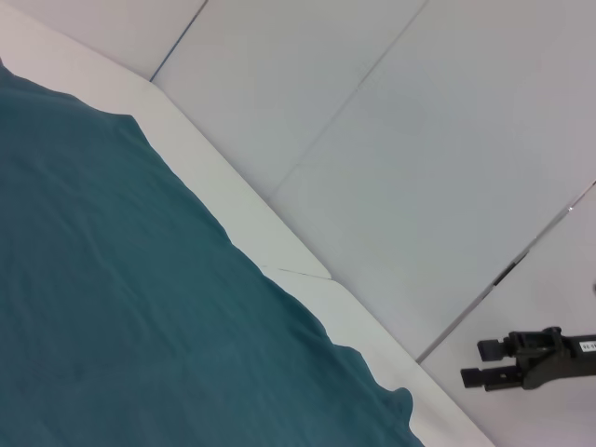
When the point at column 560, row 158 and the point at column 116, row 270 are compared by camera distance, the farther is the point at column 560, row 158.
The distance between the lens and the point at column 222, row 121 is 1066 mm.
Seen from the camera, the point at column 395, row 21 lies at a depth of 907 mm.
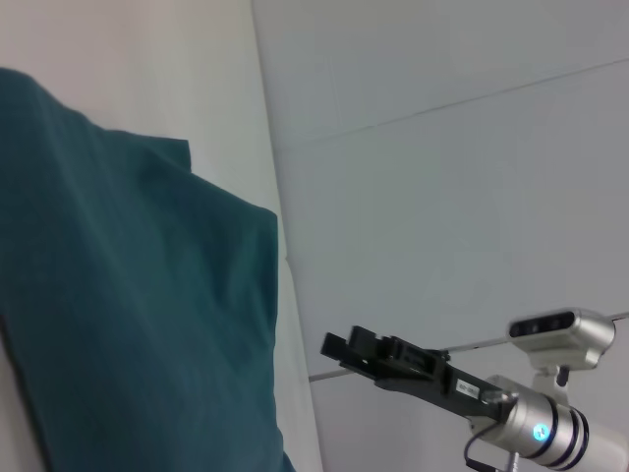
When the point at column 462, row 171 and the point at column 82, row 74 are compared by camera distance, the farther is the point at column 462, row 171.
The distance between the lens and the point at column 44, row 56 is 323 mm.
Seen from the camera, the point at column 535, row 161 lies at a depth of 864 mm.
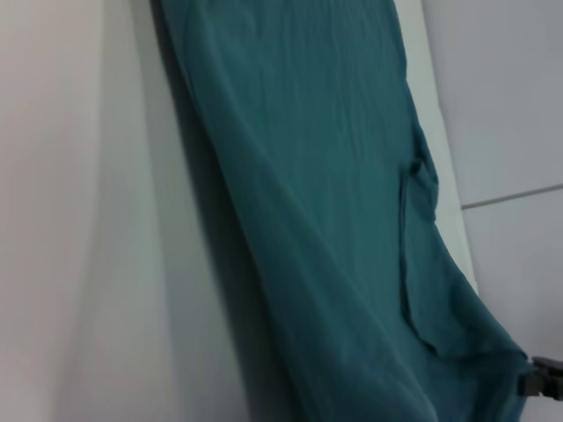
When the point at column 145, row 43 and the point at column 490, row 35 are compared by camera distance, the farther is the point at column 490, row 35.
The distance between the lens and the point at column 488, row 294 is 848 mm.
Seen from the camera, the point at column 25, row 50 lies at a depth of 165 mm.
